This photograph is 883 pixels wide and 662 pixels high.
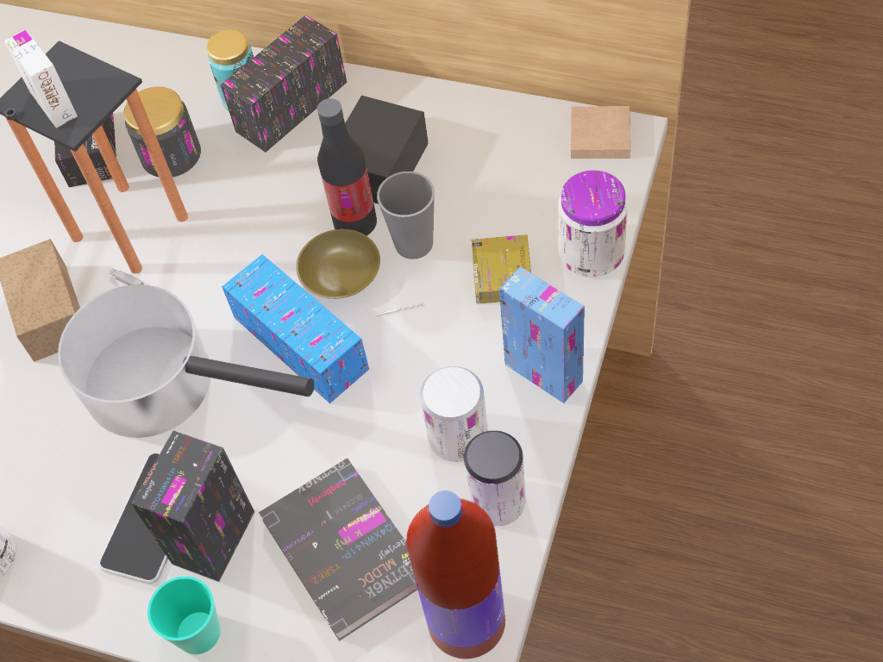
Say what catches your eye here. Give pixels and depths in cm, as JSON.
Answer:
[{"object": "cup", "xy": [184, 615], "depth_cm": 147.5}, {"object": "jar", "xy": [166, 130], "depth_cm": 176.0}]

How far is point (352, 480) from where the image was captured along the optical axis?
1532 mm

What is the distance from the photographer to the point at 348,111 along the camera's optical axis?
1.878 metres

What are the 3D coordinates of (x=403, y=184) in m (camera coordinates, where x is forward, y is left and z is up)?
(1.683, 0.050, 0.192)

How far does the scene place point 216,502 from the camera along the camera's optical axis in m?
1.428

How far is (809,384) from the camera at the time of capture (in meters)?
2.330

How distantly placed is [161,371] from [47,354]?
15.8cm

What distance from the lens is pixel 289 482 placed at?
156.5cm

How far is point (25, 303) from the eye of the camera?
65.36 inches

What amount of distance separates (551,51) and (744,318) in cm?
83.0

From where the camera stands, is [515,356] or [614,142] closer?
[515,356]

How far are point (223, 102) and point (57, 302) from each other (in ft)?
1.341

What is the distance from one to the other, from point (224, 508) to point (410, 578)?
0.734 ft

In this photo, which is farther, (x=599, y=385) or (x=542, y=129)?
(x=599, y=385)

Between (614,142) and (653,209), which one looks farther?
(653,209)

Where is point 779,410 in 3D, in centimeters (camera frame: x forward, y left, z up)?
(230.6, -60.3, -14.2)

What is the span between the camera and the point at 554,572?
7.146ft

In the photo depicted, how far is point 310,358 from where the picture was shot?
61.72 inches
